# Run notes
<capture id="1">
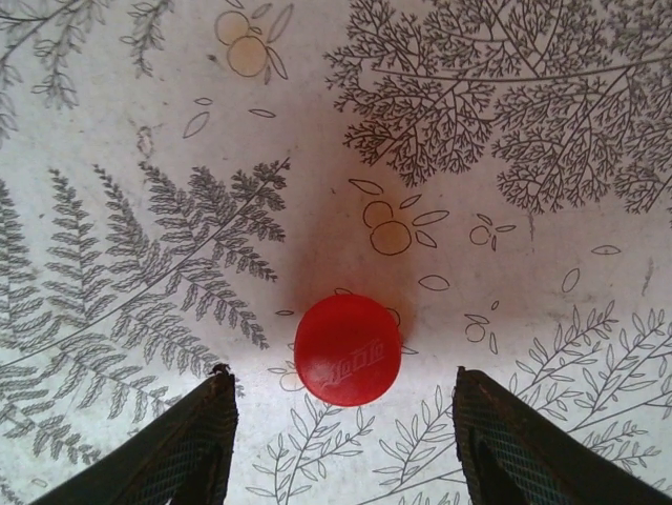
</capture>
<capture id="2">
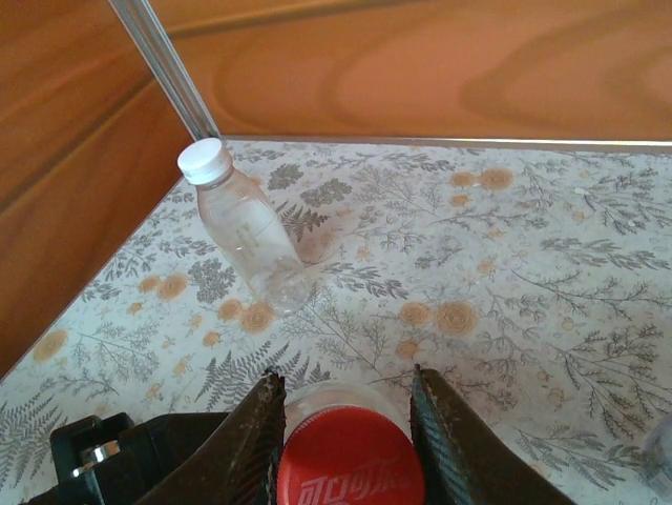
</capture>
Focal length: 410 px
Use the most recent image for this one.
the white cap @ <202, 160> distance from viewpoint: 314 mm
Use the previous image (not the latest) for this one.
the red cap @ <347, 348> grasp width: 30 mm
